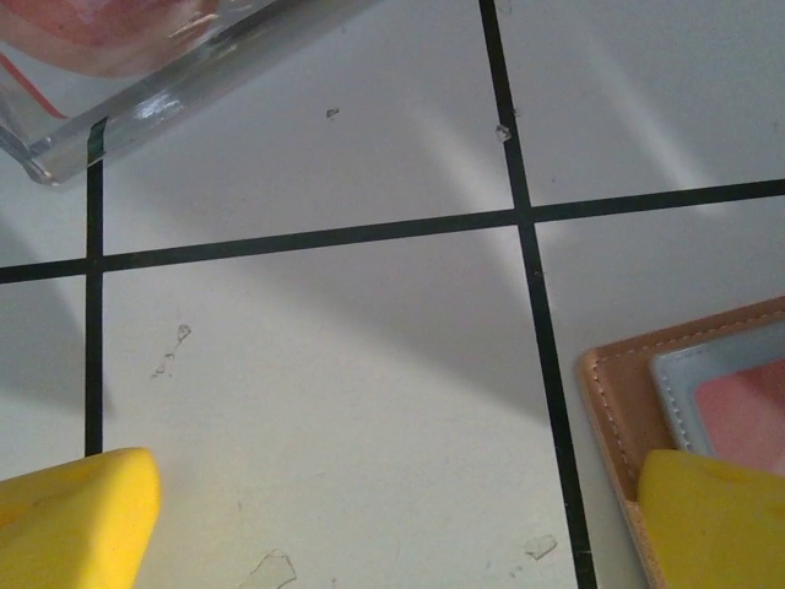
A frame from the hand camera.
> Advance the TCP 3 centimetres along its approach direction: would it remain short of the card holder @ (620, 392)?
no
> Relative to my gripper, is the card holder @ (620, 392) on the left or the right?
Right for the card holder @ (620, 392).
